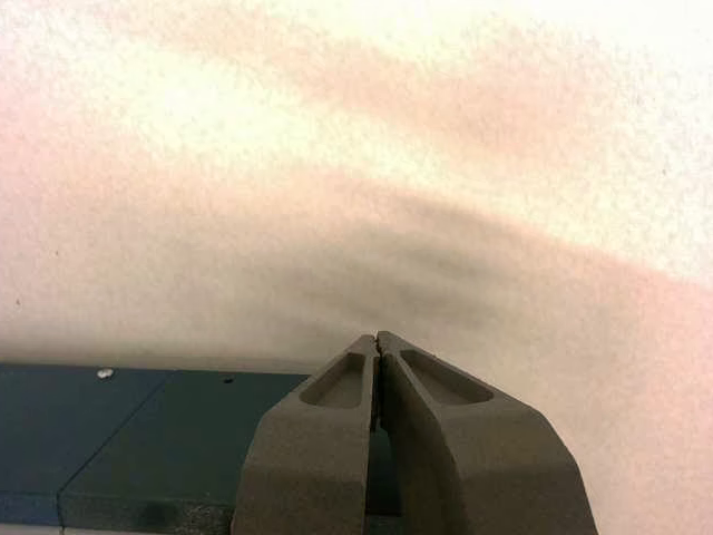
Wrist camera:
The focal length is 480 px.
Question: Checking: how far is pixel (x=547, y=439) from my camera right now? [centimeters]
Answer: Around 7.6 centimeters

Question: Checking: how far is pixel (x=301, y=493) from my camera right now? [centimeters]
Answer: Around 6.9 centimeters

Question: Checking: how far is pixel (x=591, y=465) from my camera right now? [centimeters]
Answer: Around 21.6 centimeters

Question: Checking: how far is pixel (x=505, y=455) from my camera right now? [centimeters]
Answer: Around 7.3 centimeters

Question: Checking: how far is pixel (x=495, y=499) from my camera right now? [centimeters]
Answer: Around 7.0 centimeters

Question: Checking: how far is pixel (x=442, y=456) from my camera right now? [centimeters]
Answer: Around 7.8 centimeters

Question: please estimate depth for pixel (x=394, y=372)
[centimeters]
Answer: Around 11.3 centimeters

